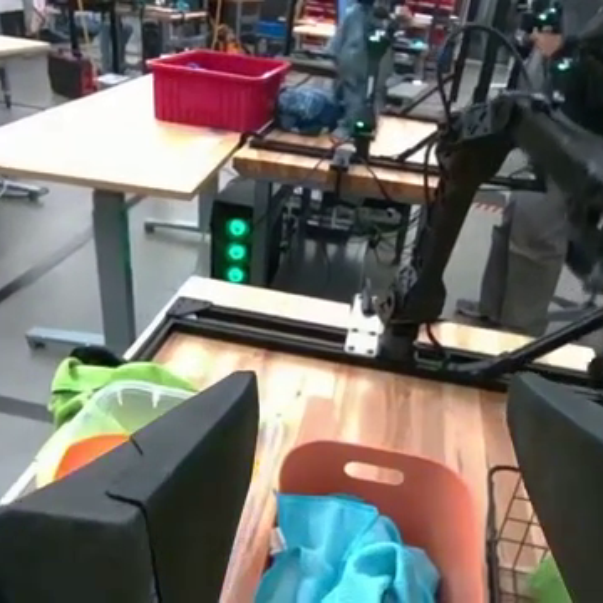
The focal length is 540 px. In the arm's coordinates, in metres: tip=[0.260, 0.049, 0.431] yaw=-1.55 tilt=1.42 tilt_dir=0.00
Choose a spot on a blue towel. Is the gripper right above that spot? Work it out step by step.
Blue towel: pixel (345, 561)
Spot straight below the gripper: below the image
Error right in the image ≈ 0.025 m
Error up in the image ≈ 0.206 m
Image right, in the arm's axes = (cos(yaw), sin(yaw)) = (cos(-1.55), sin(-1.55)) = (0.021, -1.000)
Image up, in the arm's axes = (-sin(yaw), cos(yaw)) = (1.000, 0.021)
Move = error right × image right + error up × image up = 0.025 × (0.021, -1.000) + 0.206 × (1.000, 0.021) = (0.207, -0.021) m
Target = tip + move = (0.260, 0.049) + (0.207, -0.021) = (0.467, 0.028) m
Distance to move = √(0.207² + (-0.021)²) = 0.208 m
Lined up (within 0.02 m)? 0.208 ≥ 0.02, so no
